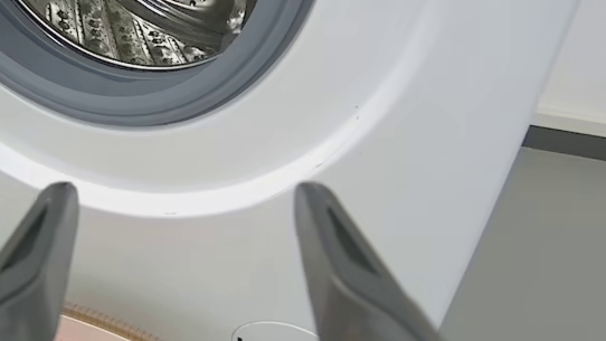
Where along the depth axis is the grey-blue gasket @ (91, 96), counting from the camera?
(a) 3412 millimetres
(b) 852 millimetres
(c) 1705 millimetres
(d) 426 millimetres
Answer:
(d)
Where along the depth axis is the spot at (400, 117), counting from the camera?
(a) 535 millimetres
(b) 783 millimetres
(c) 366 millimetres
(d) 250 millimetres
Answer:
(c)
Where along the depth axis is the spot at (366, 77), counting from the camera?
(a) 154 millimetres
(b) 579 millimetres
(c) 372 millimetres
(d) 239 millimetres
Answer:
(c)
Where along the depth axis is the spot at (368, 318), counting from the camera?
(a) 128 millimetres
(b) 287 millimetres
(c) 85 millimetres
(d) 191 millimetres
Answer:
(c)
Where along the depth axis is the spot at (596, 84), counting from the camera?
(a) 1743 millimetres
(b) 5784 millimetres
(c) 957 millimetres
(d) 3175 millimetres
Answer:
(c)
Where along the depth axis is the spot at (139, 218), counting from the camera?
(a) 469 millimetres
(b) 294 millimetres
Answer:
(a)
